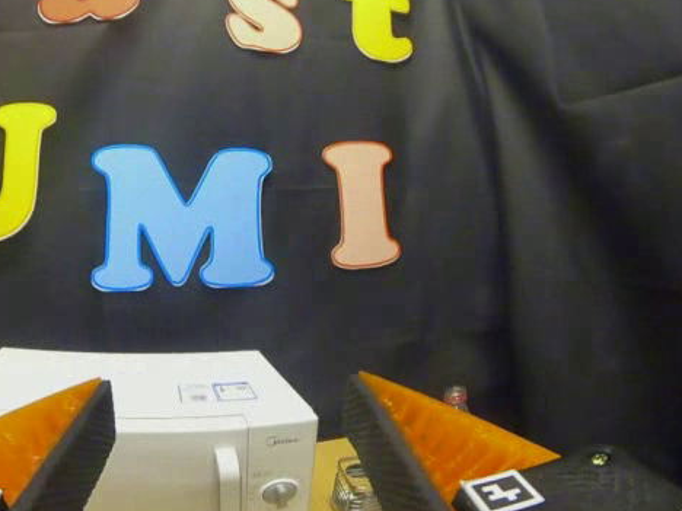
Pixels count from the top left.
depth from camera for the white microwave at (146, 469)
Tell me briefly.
It's about 0.382 m away.
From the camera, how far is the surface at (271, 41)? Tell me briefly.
I'd say 0.916 m.
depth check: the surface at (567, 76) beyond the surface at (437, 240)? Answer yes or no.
No
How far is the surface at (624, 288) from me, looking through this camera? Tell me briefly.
Roughly 0.733 m from the viewpoint.
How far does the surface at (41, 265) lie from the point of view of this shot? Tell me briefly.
Approximately 0.714 m.
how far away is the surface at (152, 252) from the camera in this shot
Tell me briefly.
I'd estimate 0.799 m.
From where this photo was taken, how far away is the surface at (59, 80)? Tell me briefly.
0.733 m from the camera.
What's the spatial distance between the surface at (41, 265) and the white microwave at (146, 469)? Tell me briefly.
Estimated: 0.522 m.
